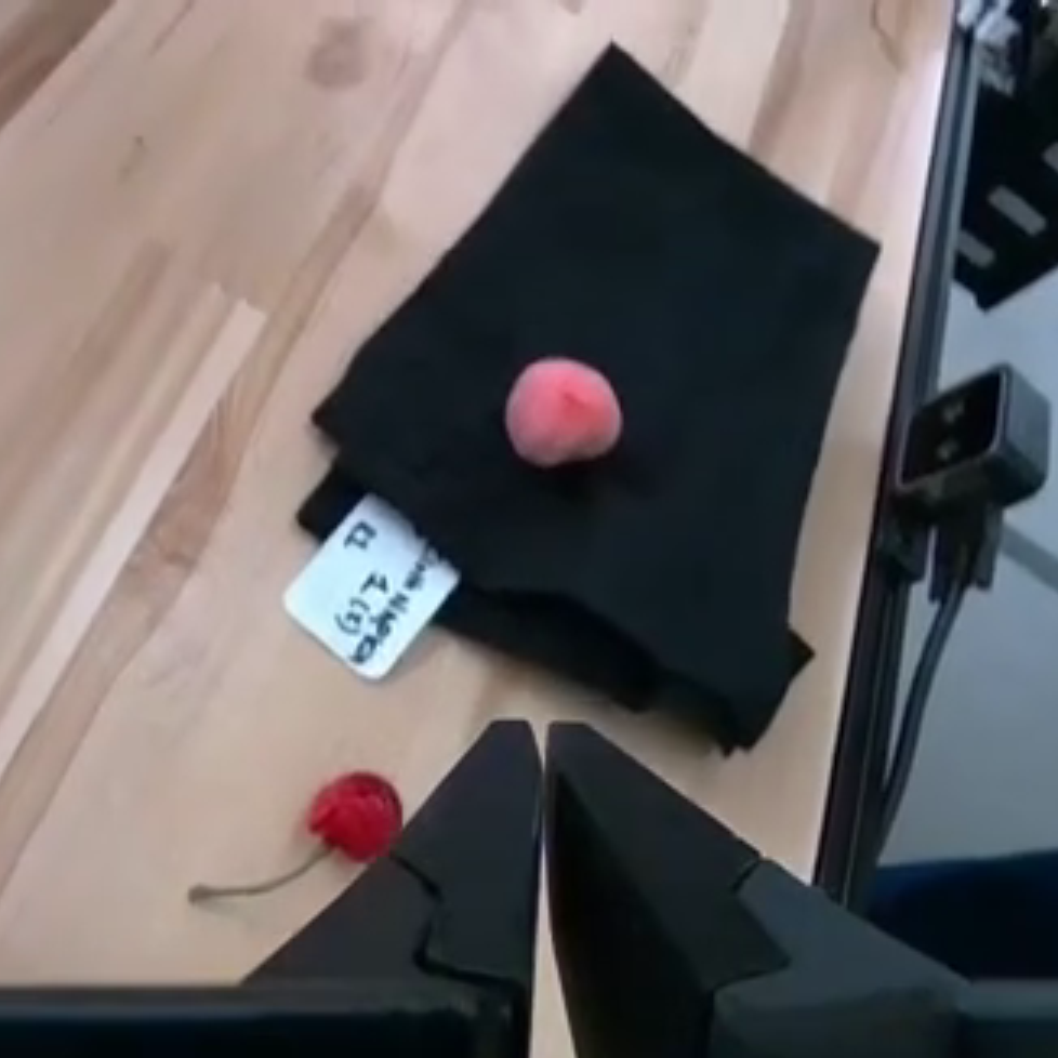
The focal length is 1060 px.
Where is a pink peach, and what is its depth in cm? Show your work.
Location: (559, 413)
Edge pixels: (503, 422), (615, 399)
Span in pixels = sqrt((615 - 503)^2 + (422 - 399)^2) = 114 px
Actual span ≈ 3.4 cm
Distance = focal length * actual span / span in pixels = 1060 * 3.4 / 114 = 31.6 cm
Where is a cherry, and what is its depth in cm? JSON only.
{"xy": [352, 816], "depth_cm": 25.8}
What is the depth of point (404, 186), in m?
0.35
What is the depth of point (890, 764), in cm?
36.5
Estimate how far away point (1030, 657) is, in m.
1.79
